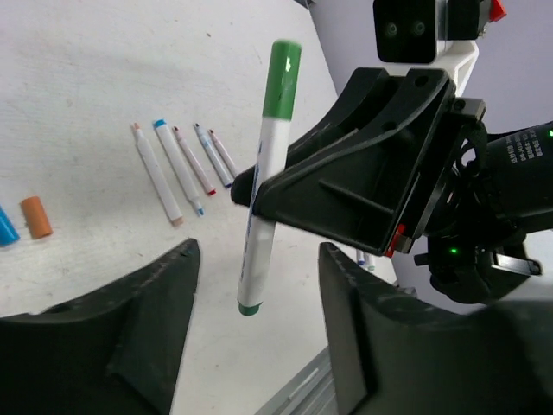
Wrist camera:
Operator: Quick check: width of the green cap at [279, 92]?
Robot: 12 mm.
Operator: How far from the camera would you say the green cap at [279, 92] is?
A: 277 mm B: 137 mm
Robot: B: 137 mm
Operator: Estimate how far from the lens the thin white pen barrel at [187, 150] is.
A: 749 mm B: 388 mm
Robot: B: 388 mm
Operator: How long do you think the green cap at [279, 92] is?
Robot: 30 mm.
